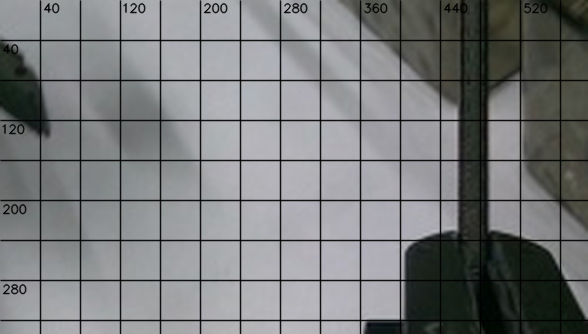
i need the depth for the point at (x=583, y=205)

7.1 inches.

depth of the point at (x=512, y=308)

3.0 inches.

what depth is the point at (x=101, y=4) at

13.0 inches.

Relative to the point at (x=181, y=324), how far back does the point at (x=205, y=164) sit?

1.5 inches.

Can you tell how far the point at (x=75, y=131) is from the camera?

11.2 inches.

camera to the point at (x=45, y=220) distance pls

10.3 inches.

